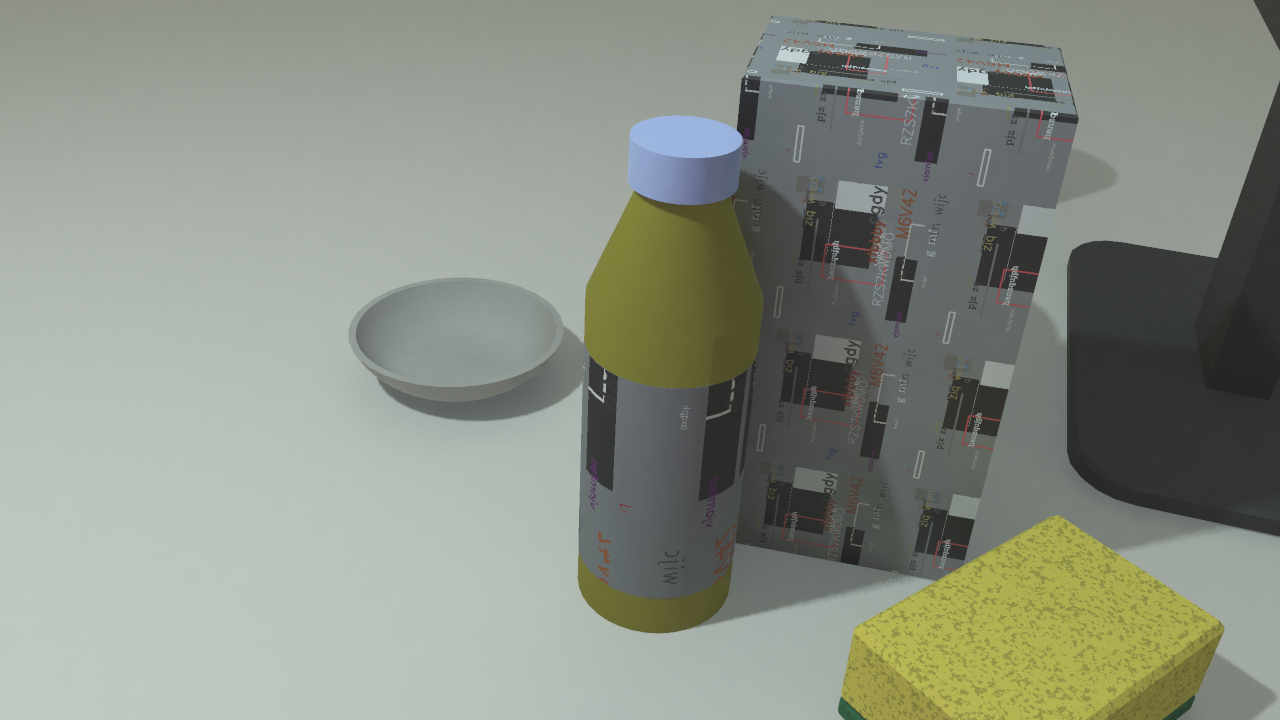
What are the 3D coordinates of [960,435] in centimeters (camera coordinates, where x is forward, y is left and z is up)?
(36.9, -10.0, -2.4)

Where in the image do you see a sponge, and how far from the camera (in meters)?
[1033,640], 0.330 meters

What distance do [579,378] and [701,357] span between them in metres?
0.18

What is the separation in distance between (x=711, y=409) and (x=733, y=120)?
46.5cm

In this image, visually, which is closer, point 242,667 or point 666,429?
point 666,429

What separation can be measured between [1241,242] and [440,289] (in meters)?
0.34

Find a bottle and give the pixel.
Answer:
[668,384]

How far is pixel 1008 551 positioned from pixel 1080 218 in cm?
35.4

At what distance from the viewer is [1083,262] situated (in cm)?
59.0

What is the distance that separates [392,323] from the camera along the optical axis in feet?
1.65

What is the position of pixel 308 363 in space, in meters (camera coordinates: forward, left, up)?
(0.496, 0.140, -0.001)

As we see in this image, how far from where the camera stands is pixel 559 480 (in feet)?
1.44

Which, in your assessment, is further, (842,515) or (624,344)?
(842,515)

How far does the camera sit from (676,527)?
0.35 m

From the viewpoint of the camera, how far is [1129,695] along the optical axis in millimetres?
316

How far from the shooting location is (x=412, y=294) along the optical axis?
512 millimetres

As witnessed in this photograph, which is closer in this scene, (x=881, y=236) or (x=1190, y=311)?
(x=881, y=236)

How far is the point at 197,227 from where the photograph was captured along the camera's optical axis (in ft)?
1.96

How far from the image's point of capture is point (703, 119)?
1.058 ft
